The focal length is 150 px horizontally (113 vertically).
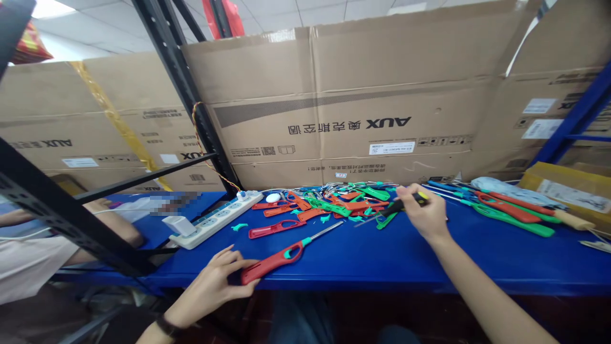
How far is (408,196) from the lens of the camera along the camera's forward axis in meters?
0.228

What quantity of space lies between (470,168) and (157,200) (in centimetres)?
121.8

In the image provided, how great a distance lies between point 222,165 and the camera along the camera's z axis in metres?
0.609

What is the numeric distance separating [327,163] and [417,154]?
315 mm

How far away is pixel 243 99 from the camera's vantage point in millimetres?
470

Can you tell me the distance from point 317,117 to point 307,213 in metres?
0.399

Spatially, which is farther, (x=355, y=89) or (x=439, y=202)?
(x=355, y=89)

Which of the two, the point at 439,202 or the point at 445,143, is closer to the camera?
the point at 439,202

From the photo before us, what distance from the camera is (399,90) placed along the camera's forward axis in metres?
0.426

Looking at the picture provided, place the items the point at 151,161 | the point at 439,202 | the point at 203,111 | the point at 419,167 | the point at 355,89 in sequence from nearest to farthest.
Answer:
the point at 439,202 → the point at 355,89 → the point at 203,111 → the point at 419,167 → the point at 151,161

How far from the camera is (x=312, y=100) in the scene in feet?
1.515

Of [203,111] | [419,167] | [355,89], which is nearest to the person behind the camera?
[355,89]

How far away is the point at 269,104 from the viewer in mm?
477

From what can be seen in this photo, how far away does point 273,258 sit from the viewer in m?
0.318

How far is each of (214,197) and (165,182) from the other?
0.900 feet

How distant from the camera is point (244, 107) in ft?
1.594

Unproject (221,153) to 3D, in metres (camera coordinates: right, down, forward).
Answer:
(-0.338, -0.094, 0.581)

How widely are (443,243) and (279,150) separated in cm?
51.2

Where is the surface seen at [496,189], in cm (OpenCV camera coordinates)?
(61.4, 7.4, 50.8)

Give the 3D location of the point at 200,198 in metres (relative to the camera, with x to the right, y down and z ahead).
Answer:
(-0.474, 0.150, 0.657)

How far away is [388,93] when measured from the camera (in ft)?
1.419

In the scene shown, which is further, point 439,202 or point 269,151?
point 269,151

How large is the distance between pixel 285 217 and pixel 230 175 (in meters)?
0.348
